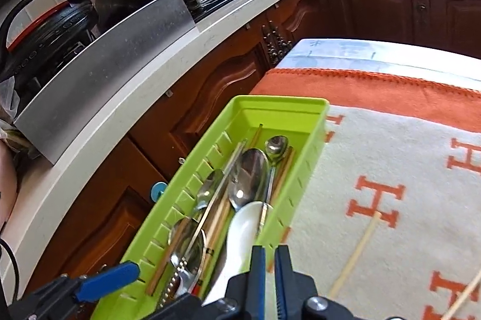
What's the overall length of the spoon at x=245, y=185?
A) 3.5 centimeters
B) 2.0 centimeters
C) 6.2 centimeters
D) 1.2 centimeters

C

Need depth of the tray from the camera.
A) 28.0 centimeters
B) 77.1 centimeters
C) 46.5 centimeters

A

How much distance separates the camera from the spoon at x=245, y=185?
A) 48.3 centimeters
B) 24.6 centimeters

B

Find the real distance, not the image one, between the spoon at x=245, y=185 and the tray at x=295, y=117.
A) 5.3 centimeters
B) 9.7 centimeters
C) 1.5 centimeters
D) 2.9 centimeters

B

